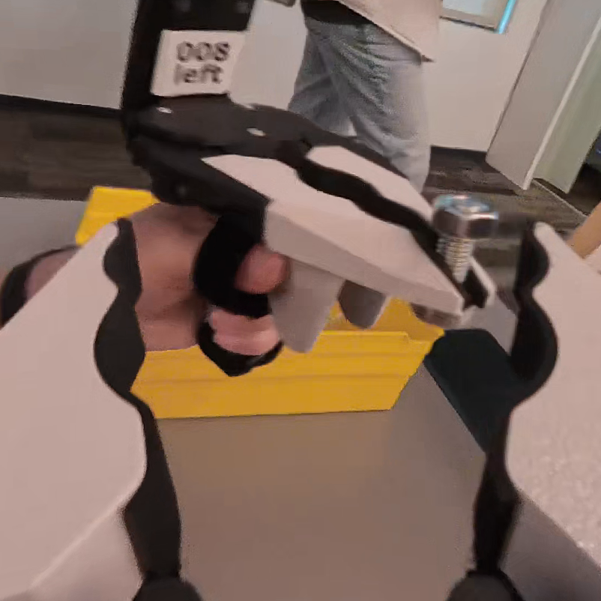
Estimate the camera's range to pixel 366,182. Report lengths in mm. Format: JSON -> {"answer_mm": 210}
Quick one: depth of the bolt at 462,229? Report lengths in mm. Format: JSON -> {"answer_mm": 160}
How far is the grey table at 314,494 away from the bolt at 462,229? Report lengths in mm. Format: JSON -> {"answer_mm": 356}
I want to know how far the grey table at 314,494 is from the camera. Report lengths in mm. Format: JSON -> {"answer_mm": 473}
